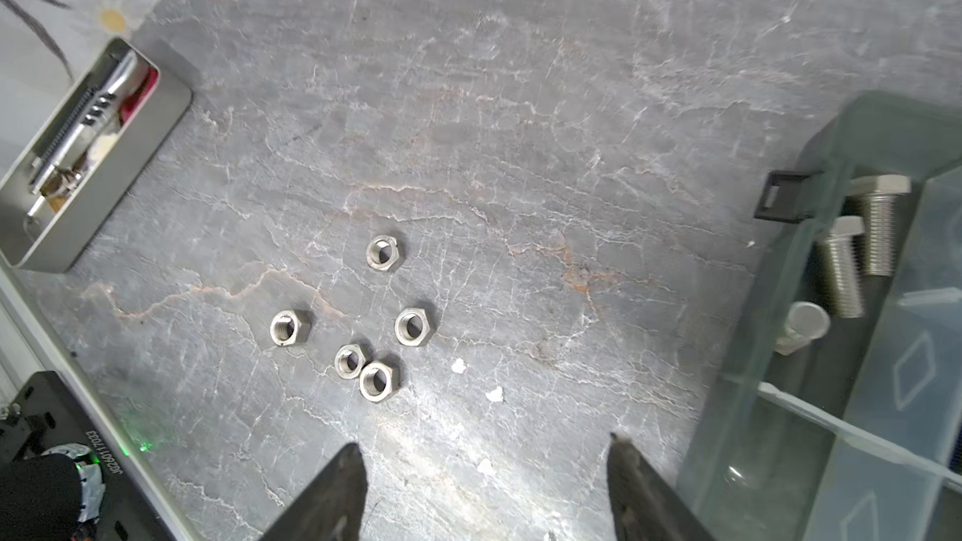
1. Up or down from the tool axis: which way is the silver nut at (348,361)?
Move down.
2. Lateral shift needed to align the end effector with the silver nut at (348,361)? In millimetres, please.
94 millimetres to the left, more or less.
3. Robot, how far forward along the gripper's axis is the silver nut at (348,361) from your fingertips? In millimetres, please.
141 millimetres more.
